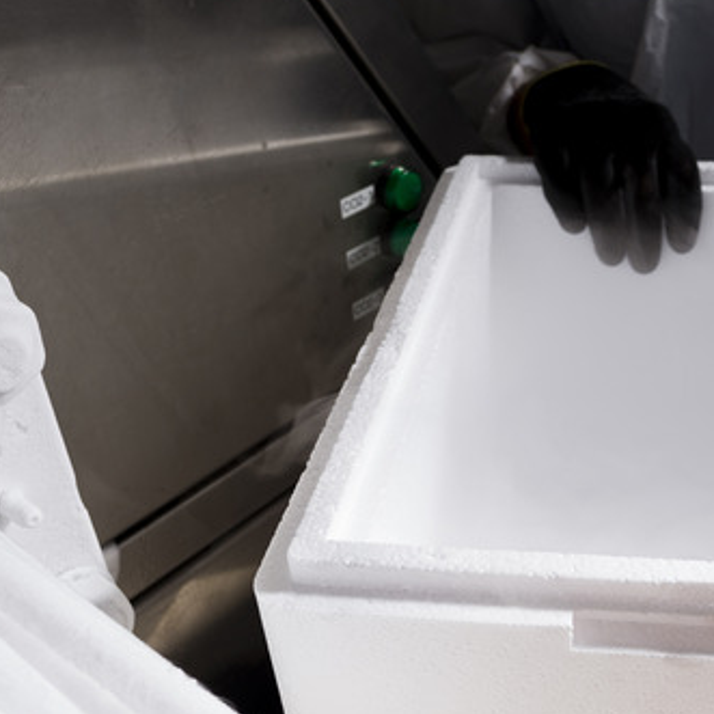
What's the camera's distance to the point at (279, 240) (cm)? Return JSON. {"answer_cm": 67.6}
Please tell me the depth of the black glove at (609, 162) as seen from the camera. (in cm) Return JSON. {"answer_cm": 71.8}
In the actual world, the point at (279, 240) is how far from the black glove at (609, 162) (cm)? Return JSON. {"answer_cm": 20.5}
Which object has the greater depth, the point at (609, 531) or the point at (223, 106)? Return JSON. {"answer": "point at (609, 531)"}
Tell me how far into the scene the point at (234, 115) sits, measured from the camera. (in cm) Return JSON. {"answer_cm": 62.4}
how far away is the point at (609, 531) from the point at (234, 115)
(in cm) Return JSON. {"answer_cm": 33.5}
